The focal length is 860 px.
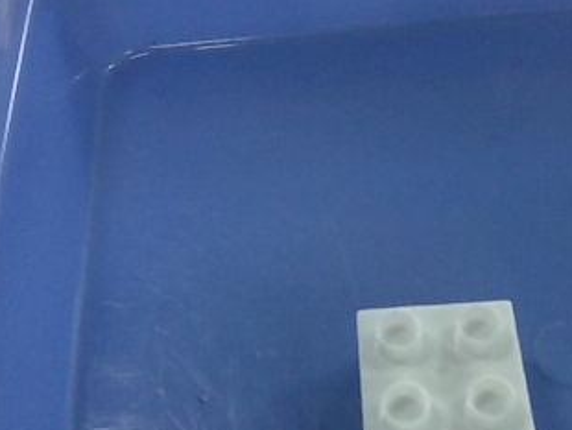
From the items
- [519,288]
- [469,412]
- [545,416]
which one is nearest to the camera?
[469,412]

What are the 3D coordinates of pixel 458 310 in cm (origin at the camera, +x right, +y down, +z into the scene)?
(3.5, 1.9, 17.1)

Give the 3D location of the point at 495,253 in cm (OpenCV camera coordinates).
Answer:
(5.0, 0.9, 20.3)

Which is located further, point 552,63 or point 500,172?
point 552,63

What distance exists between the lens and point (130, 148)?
238mm

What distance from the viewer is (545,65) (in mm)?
243

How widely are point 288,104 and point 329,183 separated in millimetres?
32

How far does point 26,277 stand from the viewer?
193 millimetres

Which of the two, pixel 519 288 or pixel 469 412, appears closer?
pixel 469 412

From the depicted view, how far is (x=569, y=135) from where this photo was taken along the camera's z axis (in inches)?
8.86

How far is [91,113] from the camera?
0.24 metres

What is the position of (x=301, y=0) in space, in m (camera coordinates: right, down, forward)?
(0.005, -0.061, 0.254)

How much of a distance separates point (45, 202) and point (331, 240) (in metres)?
0.07

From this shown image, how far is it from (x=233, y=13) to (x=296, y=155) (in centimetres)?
5.2

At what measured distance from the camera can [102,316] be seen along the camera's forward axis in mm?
204

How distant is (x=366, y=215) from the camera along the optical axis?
0.21 metres

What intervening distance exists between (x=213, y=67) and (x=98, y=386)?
0.10 metres

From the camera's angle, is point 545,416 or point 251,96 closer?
point 545,416

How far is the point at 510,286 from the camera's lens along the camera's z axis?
0.646 ft

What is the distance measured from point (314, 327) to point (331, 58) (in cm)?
9.1

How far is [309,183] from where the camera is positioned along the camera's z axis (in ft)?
0.73

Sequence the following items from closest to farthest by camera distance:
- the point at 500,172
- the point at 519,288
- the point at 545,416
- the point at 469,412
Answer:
the point at 469,412
the point at 545,416
the point at 519,288
the point at 500,172
